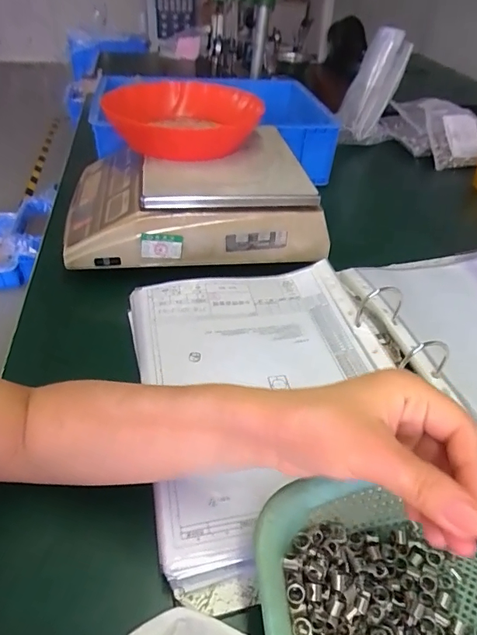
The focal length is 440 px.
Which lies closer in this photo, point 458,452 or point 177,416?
point 458,452

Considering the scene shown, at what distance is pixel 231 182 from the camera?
509mm

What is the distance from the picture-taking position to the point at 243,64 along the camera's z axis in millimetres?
1312

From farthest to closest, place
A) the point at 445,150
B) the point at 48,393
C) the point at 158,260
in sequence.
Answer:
the point at 445,150, the point at 158,260, the point at 48,393

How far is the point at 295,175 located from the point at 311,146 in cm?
20.4

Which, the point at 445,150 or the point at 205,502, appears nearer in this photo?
the point at 205,502

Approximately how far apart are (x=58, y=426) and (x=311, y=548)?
0.587 feet

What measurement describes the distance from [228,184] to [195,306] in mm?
146

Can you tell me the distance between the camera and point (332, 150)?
0.715 metres

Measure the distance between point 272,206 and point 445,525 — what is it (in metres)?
0.383

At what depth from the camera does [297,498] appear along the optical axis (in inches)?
10.64

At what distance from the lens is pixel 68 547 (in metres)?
0.320

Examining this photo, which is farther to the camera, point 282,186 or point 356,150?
point 356,150

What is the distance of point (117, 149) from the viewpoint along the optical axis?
63.0cm

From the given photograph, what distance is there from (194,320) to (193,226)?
0.117 m

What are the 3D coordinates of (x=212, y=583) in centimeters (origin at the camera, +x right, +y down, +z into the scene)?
(-1.7, 17.6, 29.4)

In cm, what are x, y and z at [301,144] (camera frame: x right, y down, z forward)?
(10.2, -28.1, 72.0)

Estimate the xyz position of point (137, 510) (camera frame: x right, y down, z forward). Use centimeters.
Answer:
(-8.0, 15.3, 35.1)

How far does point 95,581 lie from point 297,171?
47.5cm

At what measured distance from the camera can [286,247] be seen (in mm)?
544

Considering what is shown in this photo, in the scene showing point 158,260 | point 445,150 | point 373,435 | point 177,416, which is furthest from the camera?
point 445,150

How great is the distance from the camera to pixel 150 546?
0.333 metres

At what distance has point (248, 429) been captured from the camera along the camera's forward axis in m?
0.233
